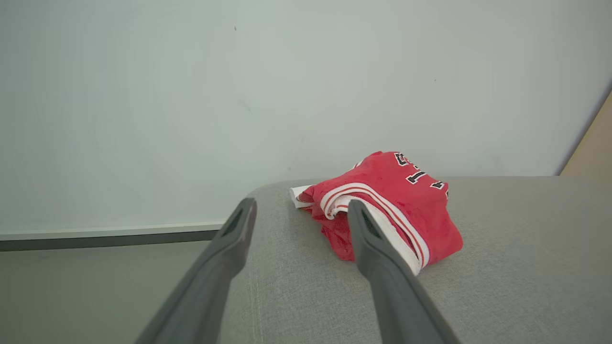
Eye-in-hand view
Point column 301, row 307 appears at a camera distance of 227 mm.
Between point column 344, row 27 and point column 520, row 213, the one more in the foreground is point column 520, row 213.
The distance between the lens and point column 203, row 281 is 66 mm.
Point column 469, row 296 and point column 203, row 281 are 263 mm apart.
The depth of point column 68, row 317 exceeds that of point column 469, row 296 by 267 mm.
